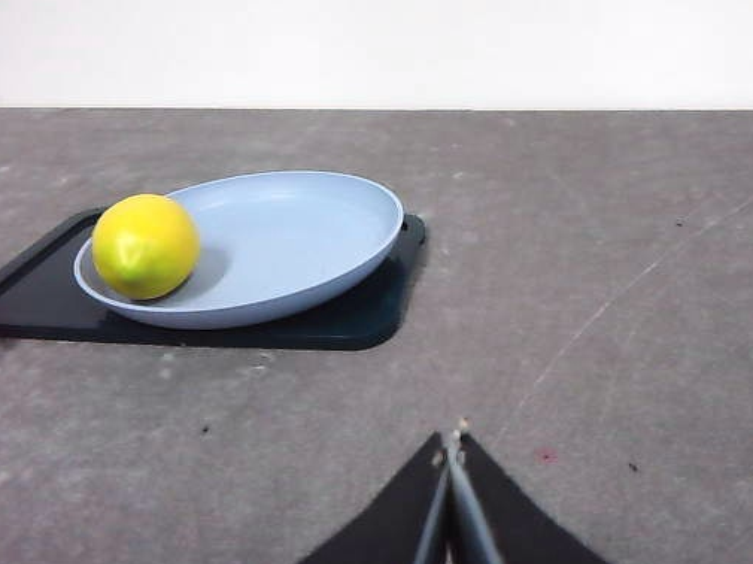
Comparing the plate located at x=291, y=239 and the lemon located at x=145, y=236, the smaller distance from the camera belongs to the lemon.
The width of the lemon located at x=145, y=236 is 63 mm.
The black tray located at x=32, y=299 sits 411 mm from the camera.
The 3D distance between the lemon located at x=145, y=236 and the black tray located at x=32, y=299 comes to 101 mm.
